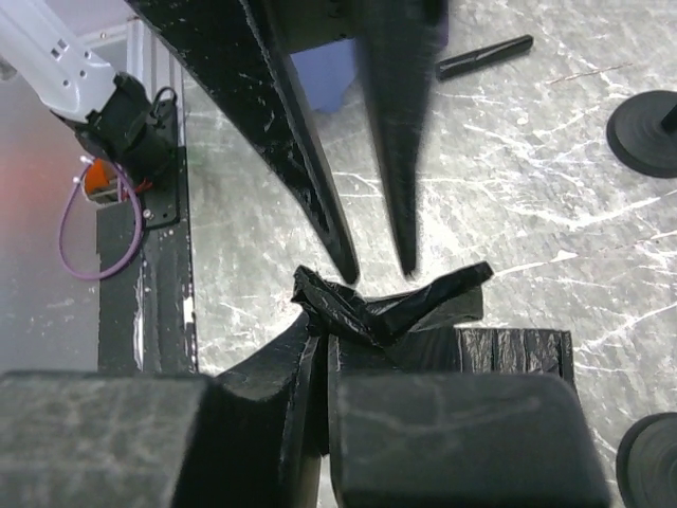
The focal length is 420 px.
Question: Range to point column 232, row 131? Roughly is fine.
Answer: 23in.

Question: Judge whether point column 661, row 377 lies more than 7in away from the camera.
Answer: Yes.

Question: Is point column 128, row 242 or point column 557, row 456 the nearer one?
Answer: Point column 557, row 456.

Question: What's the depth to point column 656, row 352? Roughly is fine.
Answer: 16in.

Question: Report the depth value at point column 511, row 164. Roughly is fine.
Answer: 19in.

